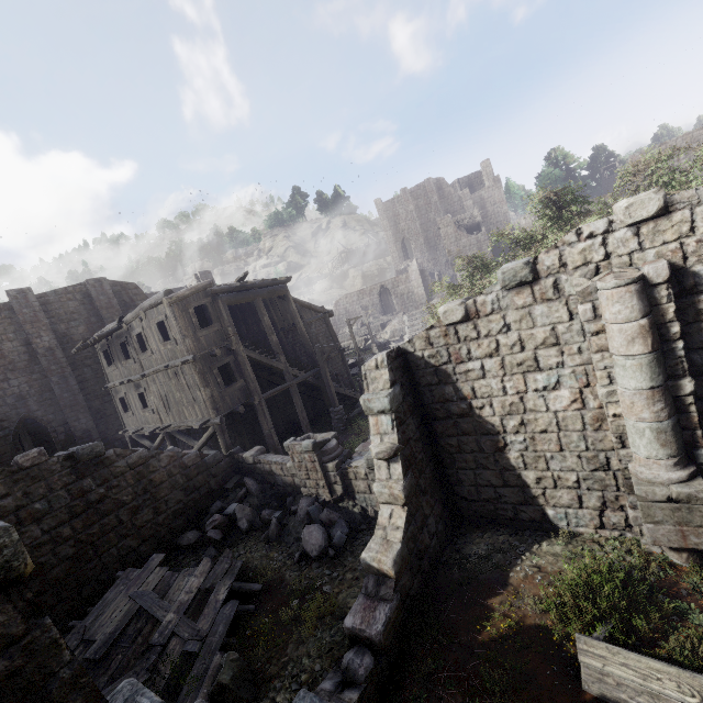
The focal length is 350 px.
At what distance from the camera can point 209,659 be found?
7.65 m

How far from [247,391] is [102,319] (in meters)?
16.5

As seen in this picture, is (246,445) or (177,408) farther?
(246,445)

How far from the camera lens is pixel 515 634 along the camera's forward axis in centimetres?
629

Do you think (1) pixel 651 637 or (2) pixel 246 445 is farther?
(2) pixel 246 445

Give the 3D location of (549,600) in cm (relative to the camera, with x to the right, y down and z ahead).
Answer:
(368, 462, 653)

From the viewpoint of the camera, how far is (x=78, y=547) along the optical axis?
1038 cm

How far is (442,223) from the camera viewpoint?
52.5 metres

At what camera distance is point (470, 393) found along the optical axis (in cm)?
847

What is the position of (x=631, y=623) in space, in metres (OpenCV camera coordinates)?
(4.69, 4.56, 5.89)

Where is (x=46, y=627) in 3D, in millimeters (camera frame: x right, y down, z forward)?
(-2673, 2422, 3082)

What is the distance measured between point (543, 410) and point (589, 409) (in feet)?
2.77

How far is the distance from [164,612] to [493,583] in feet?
25.7

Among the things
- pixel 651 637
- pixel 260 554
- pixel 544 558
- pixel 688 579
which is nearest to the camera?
pixel 651 637

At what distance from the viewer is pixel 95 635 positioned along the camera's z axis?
26.6 feet

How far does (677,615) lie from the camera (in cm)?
580

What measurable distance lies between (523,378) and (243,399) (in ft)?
41.1

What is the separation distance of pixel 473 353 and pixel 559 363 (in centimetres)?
172

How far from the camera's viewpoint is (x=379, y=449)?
8.08 metres

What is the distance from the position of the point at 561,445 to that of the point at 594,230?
447cm

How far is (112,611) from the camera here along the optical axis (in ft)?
28.5

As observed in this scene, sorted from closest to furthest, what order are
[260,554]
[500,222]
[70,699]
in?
[70,699], [260,554], [500,222]

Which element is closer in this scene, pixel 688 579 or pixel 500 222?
pixel 688 579
